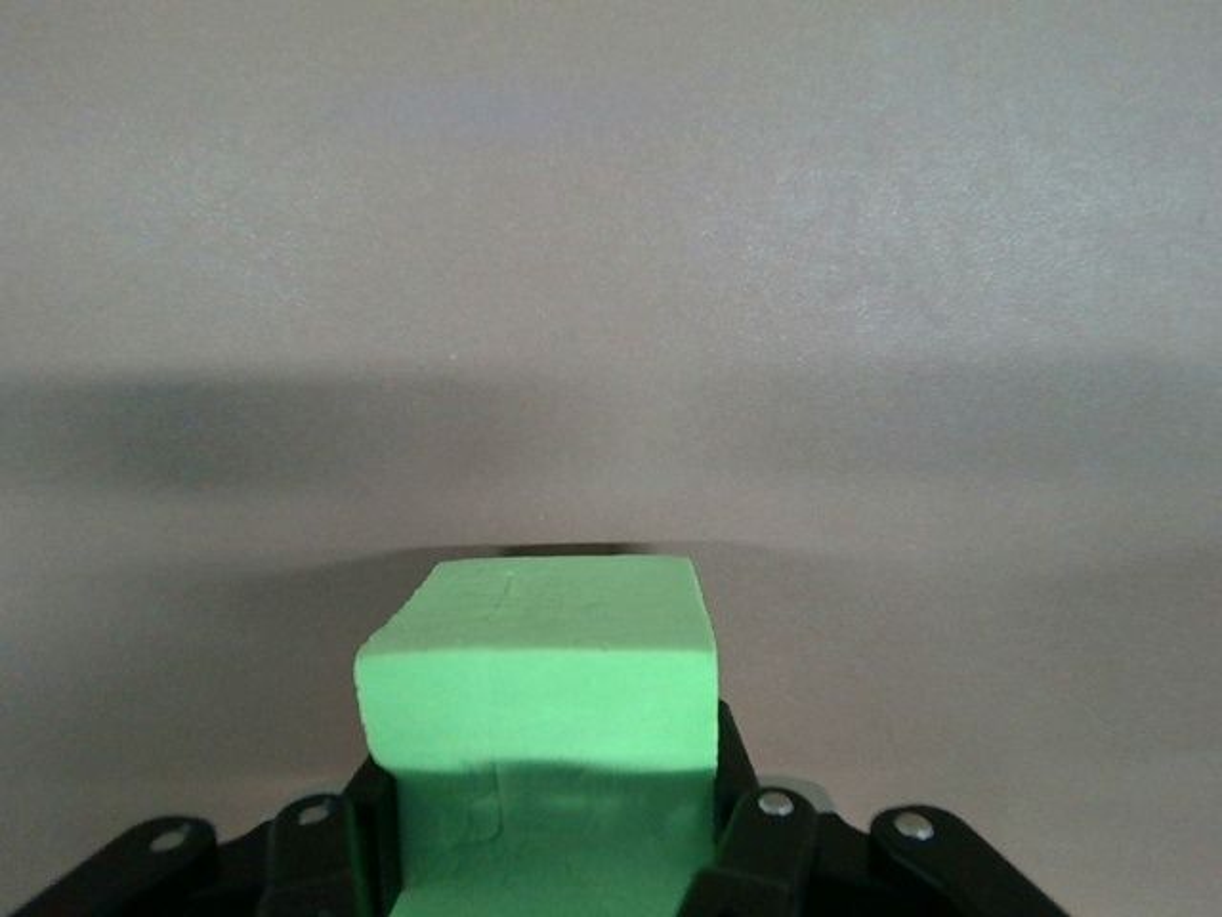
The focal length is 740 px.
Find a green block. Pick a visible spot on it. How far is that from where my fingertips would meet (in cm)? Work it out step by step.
Where the fingertips would meet: pixel (567, 730), depth ≈ 16.4 cm
Green block: pixel (537, 696), depth ≈ 11.9 cm
Ahead = object depth - fingertip depth = 11.9 - 16.4 = -4.5 cm
Right of the fingertips ≈ -0.2 cm
Down from the fingertips ≈ -2.2 cm
Total distance = sqrt(ahead^2 + right^2 + down^2) = sqrt((-4.5)^2 + (-0.2)^2 + (-2.2)^2) = 5.0 cm
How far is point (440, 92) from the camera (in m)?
0.17
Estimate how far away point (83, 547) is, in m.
0.19
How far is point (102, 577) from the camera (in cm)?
19.6
